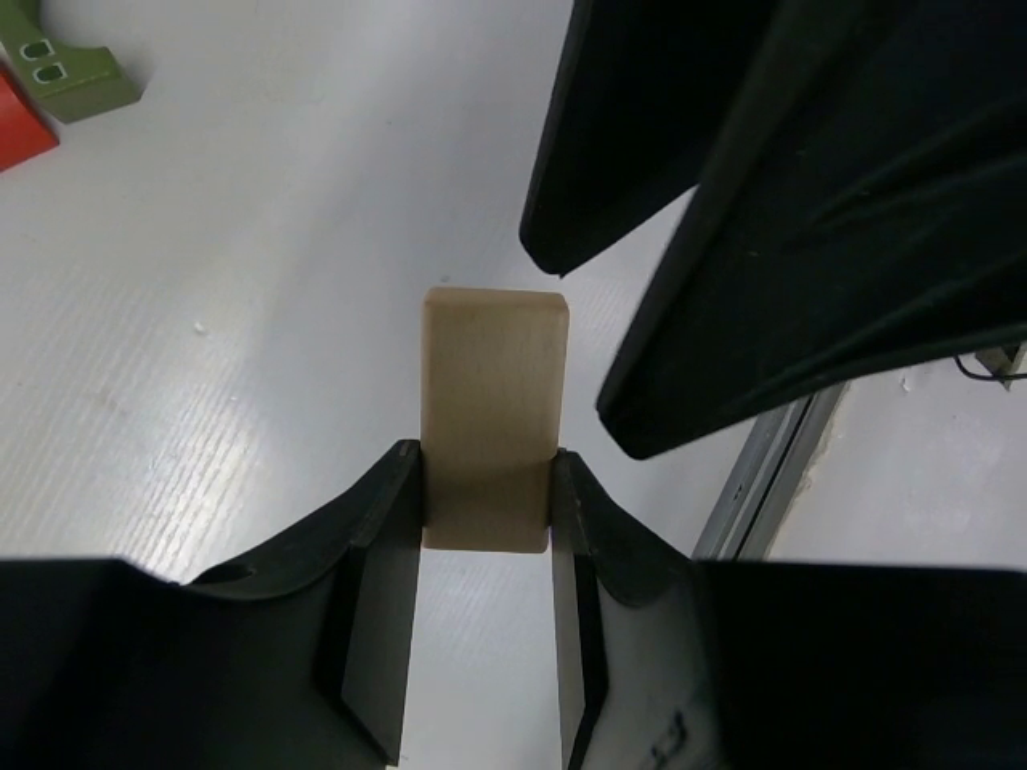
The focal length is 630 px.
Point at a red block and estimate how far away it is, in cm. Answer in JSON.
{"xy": [26, 137], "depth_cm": 23.3}
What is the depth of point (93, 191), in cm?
24.9
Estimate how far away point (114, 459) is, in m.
0.260
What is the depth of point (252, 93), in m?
0.264
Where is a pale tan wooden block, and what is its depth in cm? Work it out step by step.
Location: (493, 345)
Endpoints: (422, 417), (558, 424)
Span in the image = sqrt((558 - 422)^2 + (424 - 417)^2) = 136 px
Actual span: about 2.9 cm
Distance from the camera = focal length * actual span / span in the image = 630 * 2.9 / 136 = 13.4 cm
